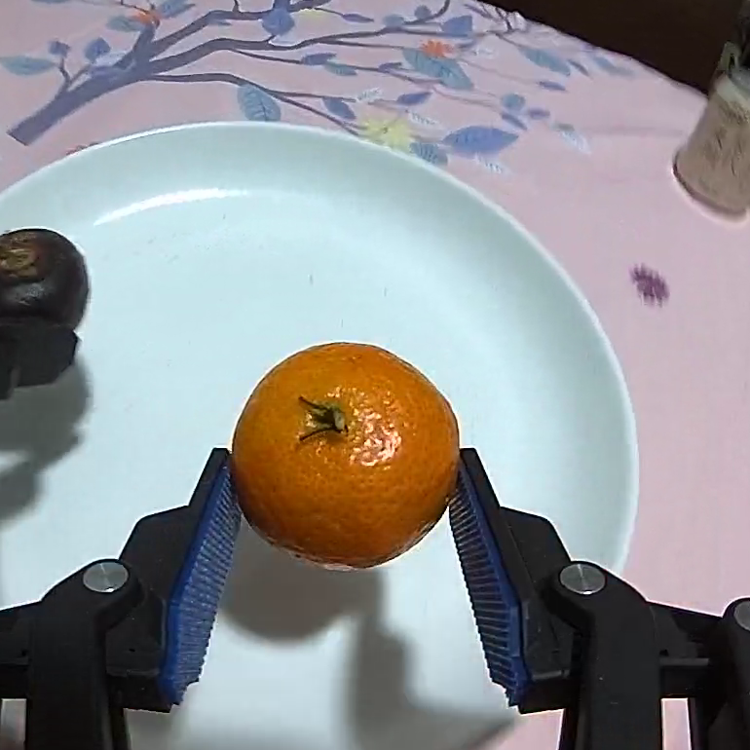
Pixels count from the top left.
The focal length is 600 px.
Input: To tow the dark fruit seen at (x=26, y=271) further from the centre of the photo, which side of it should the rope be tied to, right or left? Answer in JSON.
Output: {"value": "left"}
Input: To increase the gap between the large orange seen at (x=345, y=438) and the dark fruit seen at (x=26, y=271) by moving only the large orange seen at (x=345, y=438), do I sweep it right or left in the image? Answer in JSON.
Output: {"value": "right"}
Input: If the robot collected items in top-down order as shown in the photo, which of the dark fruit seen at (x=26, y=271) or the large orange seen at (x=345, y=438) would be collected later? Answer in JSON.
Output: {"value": "the large orange"}
